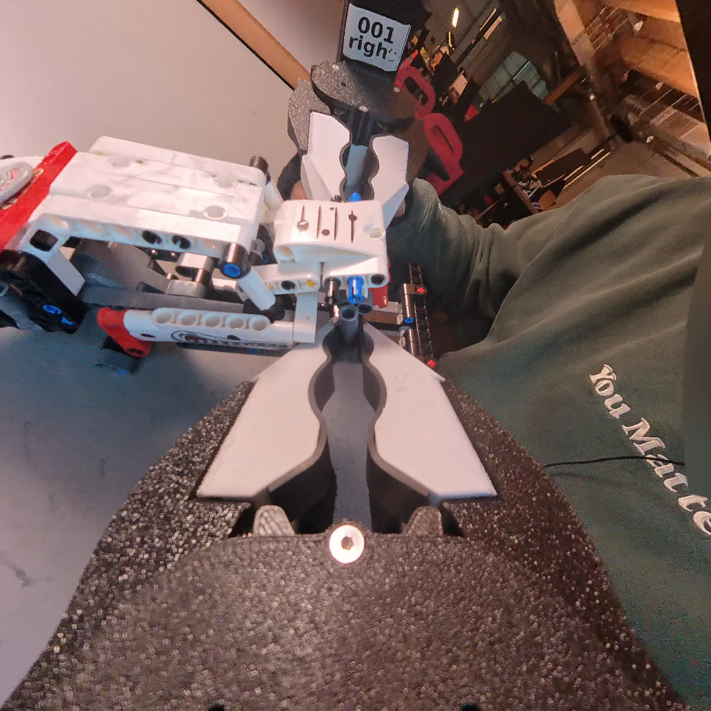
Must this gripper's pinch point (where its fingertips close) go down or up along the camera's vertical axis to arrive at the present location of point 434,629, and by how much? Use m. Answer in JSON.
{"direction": "down", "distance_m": 0.054}

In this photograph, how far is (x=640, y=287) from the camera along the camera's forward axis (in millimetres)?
251

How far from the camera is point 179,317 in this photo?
0.106 metres

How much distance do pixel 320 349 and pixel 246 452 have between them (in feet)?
0.159

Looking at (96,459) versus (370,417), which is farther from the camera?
(370,417)

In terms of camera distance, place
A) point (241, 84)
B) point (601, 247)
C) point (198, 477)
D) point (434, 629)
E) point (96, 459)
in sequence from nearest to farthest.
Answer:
point (434, 629), point (198, 477), point (96, 459), point (601, 247), point (241, 84)

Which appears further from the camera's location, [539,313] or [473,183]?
[473,183]

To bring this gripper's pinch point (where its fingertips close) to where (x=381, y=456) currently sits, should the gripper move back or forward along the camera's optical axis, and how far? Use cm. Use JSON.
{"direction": "back", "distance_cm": 8.0}

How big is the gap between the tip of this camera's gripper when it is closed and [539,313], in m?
0.250

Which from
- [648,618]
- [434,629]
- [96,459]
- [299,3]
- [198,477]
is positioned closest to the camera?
[434,629]

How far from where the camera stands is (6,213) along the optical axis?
8.7 cm

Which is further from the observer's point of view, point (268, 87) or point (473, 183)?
point (473, 183)

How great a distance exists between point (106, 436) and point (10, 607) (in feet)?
0.194

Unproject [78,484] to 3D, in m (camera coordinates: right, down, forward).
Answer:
(-0.114, 0.053, 0.123)

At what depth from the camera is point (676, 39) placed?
151.49 inches

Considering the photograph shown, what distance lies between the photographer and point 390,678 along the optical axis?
39mm

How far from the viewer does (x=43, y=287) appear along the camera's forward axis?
0.094 m

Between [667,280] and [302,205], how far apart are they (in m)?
0.307

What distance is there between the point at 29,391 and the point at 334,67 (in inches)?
10.02

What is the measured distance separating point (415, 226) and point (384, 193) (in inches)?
7.22

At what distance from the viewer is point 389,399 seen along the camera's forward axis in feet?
0.294

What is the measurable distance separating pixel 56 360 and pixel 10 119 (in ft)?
0.518

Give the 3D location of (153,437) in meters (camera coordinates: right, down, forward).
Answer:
(-0.099, 0.040, 0.147)

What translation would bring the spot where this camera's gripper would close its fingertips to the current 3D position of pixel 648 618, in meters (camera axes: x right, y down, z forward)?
(0.171, 0.168, 0.022)

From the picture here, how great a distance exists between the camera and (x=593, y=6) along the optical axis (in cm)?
419.2

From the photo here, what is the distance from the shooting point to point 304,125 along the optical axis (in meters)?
0.176

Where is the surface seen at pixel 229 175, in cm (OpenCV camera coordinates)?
(-4.3, -6.1, 10.1)
